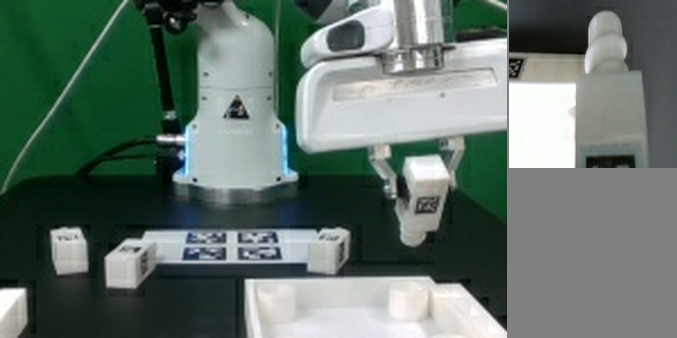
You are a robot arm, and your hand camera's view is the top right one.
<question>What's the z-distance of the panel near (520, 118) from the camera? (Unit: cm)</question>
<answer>18.3 centimeters</answer>
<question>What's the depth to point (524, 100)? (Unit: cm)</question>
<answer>17.7 centimeters</answer>
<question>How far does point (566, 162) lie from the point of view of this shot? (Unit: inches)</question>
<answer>8.1 inches</answer>
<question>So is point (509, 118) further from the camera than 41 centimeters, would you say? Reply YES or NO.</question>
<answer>NO</answer>
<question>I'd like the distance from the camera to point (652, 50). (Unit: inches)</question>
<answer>7.0 inches</answer>
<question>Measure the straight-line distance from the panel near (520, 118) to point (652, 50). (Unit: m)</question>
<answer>0.137 meters</answer>
